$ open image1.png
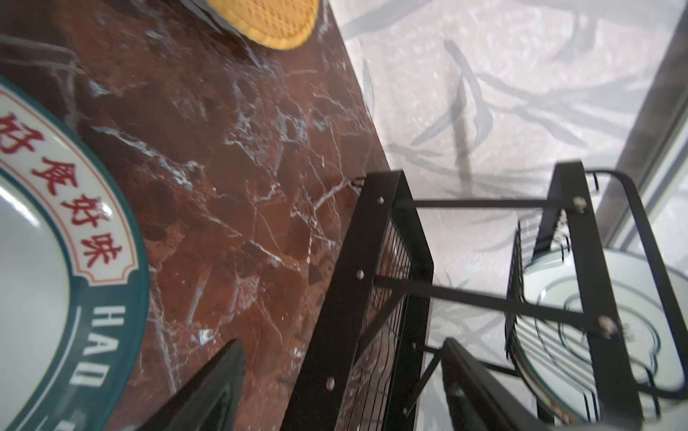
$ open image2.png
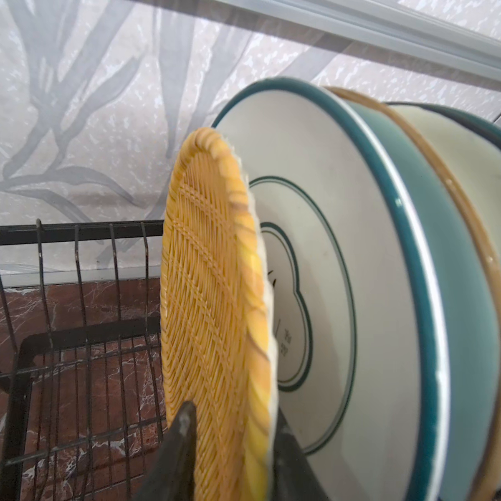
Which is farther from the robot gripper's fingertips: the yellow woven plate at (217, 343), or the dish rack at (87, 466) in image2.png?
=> dish rack
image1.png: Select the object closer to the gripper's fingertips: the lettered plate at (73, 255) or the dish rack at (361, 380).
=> lettered plate
